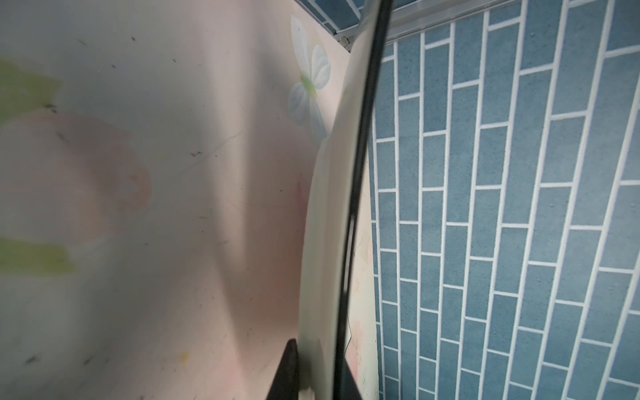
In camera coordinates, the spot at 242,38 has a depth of 13.9cm.
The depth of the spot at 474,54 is 32.8cm.
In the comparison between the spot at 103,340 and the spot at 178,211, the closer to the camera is the spot at 103,340.
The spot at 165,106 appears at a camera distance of 9.9cm.
